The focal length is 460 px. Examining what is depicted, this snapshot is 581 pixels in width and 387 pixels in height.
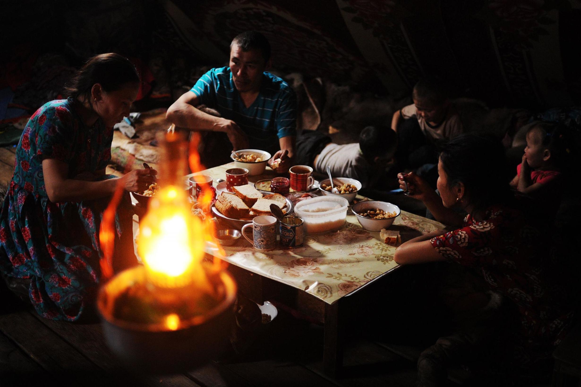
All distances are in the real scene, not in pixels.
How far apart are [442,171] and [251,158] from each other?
1.54 m

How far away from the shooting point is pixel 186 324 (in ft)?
3.99

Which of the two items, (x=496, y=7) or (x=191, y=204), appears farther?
(x=496, y=7)

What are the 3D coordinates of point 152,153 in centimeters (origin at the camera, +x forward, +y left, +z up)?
(561, 167, 48)

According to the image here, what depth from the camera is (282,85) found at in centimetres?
380

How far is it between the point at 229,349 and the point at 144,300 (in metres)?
1.25

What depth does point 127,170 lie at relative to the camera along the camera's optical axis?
5676 millimetres

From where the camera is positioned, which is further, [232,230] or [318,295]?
[232,230]

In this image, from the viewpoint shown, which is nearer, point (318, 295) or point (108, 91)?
point (318, 295)

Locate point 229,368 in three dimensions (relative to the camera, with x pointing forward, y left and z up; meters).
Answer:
(2.36, 0.31, -0.90)

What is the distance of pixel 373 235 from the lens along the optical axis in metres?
2.42

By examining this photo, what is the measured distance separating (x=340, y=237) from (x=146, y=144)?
13.5 feet

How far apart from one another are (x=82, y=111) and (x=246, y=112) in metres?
1.53

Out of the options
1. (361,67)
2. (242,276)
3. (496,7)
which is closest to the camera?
(242,276)

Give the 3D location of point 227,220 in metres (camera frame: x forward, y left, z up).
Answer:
(2.43, 0.33, -0.14)

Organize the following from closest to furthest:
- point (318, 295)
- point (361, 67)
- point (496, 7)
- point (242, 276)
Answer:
point (318, 295) → point (242, 276) → point (496, 7) → point (361, 67)

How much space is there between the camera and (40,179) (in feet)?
8.41

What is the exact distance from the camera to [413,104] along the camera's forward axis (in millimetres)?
4980

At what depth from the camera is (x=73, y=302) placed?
2.61 meters

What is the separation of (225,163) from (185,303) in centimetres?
291

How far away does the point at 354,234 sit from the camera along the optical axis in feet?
7.94

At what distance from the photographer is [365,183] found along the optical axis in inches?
170

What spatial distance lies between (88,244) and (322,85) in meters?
3.95
